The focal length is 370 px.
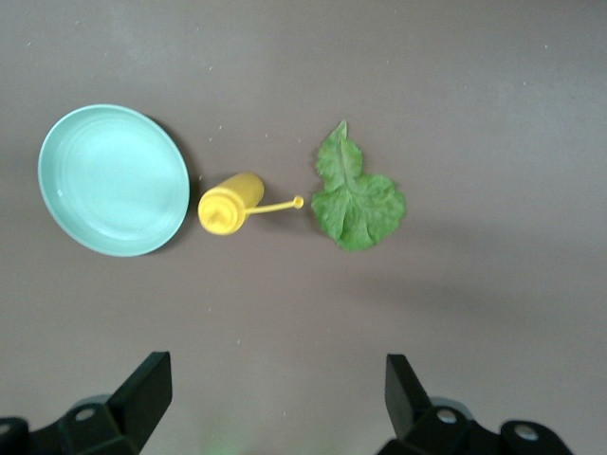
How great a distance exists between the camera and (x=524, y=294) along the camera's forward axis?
52.5 cm

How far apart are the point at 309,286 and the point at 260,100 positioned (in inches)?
10.37

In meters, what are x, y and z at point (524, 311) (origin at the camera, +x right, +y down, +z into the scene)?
(0.320, 0.121, 0.532)

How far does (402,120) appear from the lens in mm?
466

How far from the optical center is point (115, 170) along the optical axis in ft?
1.609

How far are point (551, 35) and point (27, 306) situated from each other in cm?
81.2

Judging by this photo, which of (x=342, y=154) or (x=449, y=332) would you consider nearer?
(x=342, y=154)

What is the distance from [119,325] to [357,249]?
38.3cm

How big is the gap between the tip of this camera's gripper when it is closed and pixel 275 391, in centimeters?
47.0

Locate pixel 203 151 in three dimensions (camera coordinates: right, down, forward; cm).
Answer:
(-13.5, -10.3, 48.5)

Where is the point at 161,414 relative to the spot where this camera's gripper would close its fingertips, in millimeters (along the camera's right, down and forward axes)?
(-44, 11, -26)

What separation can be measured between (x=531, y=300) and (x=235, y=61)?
0.523 meters

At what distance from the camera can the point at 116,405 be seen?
113 mm

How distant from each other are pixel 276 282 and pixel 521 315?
1.186 feet

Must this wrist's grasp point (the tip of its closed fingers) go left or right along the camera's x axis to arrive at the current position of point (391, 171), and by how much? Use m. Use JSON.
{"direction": "right", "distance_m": 0.123}

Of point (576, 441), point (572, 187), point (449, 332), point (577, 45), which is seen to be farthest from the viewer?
point (576, 441)

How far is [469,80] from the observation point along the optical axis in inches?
17.72

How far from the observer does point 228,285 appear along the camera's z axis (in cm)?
53.8

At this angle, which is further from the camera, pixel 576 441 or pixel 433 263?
pixel 576 441

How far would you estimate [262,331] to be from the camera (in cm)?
55.6

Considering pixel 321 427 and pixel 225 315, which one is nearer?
pixel 225 315

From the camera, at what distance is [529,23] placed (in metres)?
0.431

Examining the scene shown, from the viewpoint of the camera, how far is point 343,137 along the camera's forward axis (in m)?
0.466

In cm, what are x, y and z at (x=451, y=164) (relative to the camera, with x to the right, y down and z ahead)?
(19.1, -8.5, 47.9)

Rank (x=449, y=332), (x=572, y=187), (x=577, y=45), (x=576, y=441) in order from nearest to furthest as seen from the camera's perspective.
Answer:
(x=577, y=45) → (x=572, y=187) → (x=449, y=332) → (x=576, y=441)

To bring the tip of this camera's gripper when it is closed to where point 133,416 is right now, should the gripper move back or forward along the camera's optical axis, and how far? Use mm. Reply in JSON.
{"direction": "back", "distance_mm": 47}

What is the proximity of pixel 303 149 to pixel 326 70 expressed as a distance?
0.100 m
